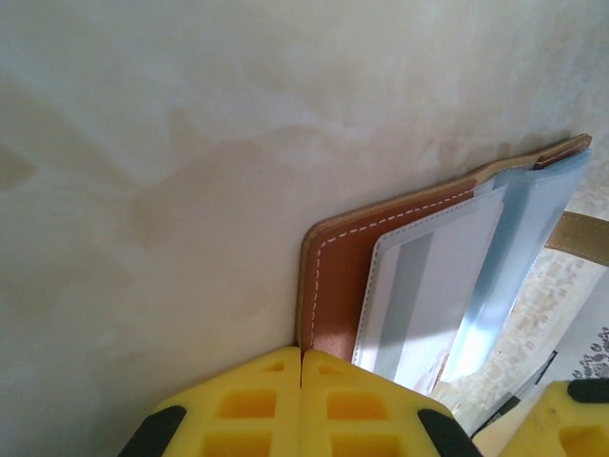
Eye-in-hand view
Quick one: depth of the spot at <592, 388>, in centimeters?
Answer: 8.6
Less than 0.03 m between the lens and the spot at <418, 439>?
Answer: no
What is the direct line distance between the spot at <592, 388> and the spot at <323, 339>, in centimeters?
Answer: 6.4
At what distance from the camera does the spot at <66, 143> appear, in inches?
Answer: 1.6
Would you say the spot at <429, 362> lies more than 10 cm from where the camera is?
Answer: yes
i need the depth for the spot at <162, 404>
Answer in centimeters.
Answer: 6.5
